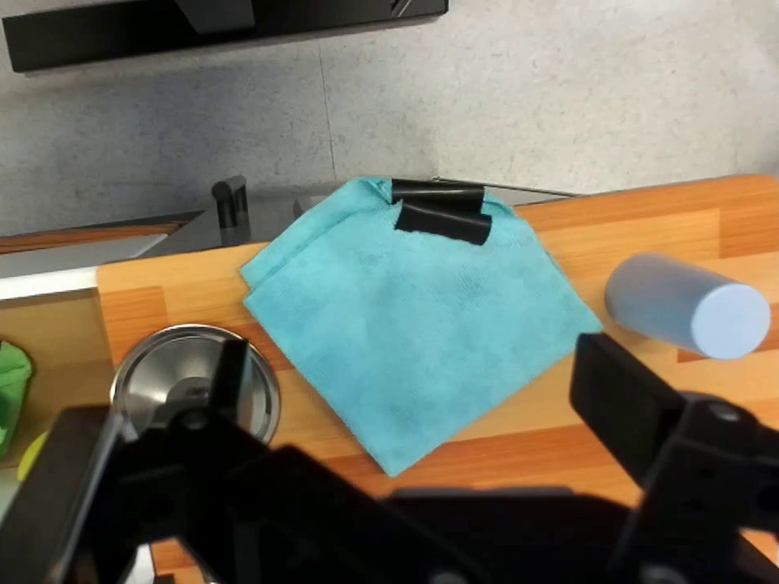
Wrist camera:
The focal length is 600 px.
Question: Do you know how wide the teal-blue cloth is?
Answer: Approximately 15.5 centimetres.

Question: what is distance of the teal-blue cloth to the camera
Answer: I'd estimate 35.1 centimetres.

